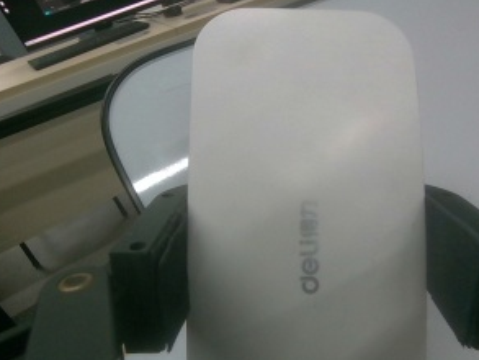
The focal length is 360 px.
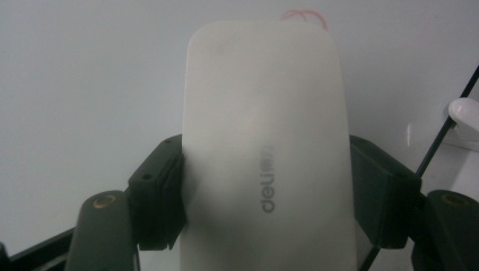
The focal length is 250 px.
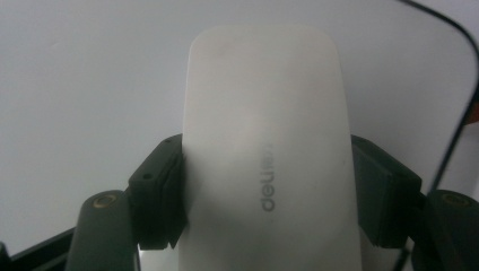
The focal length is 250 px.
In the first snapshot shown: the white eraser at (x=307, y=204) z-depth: 87 mm
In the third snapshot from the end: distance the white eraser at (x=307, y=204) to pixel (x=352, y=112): 27 mm
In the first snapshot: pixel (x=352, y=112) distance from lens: 91 mm
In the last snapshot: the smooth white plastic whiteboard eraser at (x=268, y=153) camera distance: 87 mm
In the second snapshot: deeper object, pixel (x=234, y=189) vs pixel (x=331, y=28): Pixel (x=331, y=28)
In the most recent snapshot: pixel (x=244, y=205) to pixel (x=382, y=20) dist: 190 mm
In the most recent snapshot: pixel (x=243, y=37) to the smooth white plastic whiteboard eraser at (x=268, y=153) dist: 49 mm
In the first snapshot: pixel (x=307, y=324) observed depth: 83 mm
